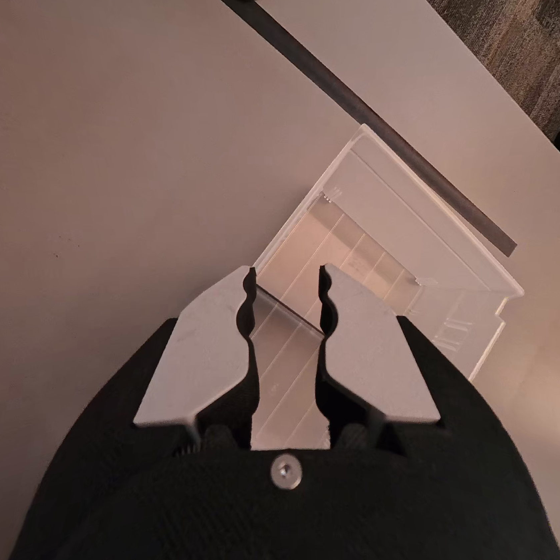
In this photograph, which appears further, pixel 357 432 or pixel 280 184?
pixel 280 184

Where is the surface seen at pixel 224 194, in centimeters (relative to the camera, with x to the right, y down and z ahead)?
(-5.6, -8.7, 27.8)

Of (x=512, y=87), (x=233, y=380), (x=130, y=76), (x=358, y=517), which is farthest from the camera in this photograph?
(x=512, y=87)

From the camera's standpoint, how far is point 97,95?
25.2cm

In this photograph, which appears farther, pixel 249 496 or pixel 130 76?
pixel 130 76

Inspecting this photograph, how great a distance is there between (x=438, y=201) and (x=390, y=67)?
0.694 feet

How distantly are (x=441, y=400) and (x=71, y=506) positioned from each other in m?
0.081

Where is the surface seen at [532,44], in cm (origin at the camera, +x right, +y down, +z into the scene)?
(121.8, -113.4, 126.2)

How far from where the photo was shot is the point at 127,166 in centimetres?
25.9

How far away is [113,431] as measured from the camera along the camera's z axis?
0.201 ft

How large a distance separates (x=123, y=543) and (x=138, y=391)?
33mm

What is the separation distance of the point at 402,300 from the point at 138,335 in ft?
0.978

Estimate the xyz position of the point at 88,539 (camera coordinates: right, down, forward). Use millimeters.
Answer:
(-30, 41, 43)

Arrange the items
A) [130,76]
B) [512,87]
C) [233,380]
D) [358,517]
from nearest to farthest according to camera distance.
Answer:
[358,517]
[233,380]
[130,76]
[512,87]

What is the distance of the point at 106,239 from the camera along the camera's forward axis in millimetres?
256

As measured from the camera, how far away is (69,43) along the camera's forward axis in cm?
24.6

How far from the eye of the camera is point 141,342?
10.44 inches

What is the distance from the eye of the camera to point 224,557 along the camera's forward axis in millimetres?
40

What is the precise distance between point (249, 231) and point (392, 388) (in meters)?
0.239

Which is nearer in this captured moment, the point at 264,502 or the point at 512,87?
the point at 264,502

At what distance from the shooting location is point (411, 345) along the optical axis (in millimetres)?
81

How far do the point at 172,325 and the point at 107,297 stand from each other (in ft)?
0.679

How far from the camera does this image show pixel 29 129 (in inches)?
9.50
